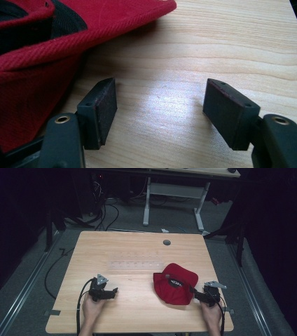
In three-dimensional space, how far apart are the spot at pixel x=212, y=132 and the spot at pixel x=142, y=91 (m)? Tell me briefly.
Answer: 0.059 m or so.
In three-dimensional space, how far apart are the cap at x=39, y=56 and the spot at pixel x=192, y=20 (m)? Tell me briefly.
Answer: 0.148 m or so.
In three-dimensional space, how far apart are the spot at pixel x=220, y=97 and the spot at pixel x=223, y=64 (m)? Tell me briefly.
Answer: 0.066 m or so.
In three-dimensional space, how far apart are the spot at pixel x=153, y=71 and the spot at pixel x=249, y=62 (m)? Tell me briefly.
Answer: 0.086 m or so.
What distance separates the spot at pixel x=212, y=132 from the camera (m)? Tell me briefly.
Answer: Looks like 0.106 m.
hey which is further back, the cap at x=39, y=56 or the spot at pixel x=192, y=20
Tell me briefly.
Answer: The spot at pixel x=192, y=20 is more distant.
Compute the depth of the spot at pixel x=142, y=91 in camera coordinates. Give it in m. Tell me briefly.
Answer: Approximately 0.121 m.
